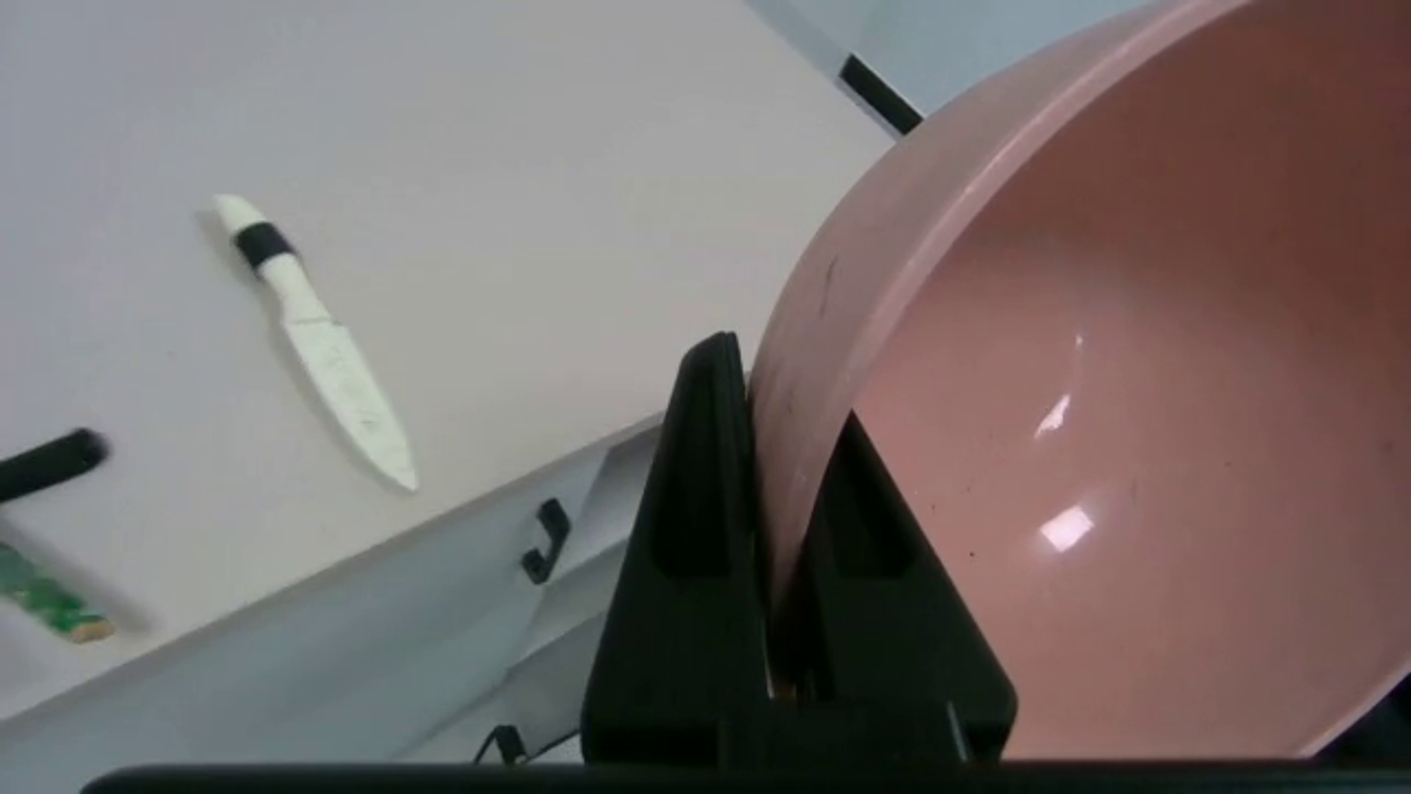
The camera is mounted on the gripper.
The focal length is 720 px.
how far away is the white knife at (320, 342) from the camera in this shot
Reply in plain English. The distance between the lens and the white knife at (320, 342) is 36.9 centimetres.
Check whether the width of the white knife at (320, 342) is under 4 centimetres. Yep.
